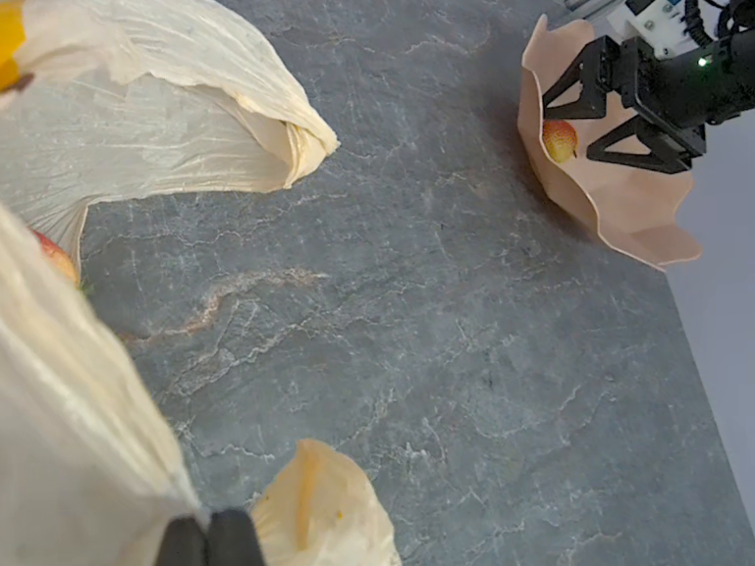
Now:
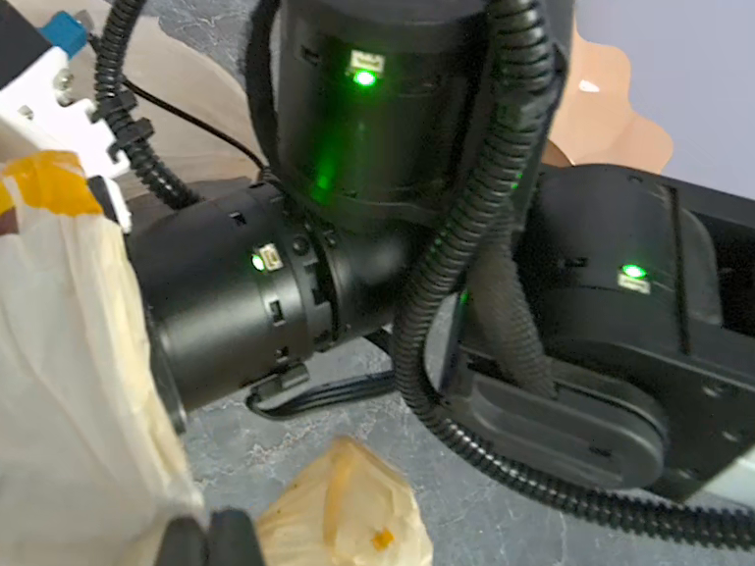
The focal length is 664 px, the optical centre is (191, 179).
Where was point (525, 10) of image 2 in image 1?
moved
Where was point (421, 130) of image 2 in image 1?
moved
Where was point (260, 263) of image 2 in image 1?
moved
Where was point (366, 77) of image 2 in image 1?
moved
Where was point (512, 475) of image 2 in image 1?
moved
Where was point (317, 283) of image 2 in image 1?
moved
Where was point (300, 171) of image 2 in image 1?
moved
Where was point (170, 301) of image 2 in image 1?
moved
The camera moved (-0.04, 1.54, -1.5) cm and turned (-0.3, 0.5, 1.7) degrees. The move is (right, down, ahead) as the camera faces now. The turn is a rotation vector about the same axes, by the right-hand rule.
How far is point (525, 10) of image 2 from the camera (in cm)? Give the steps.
In image 1: it moved, so can't triangulate
Depth: about 13.2 cm
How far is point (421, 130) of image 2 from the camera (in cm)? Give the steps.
In image 1: it moved, so can't triangulate
Depth: about 15.9 cm
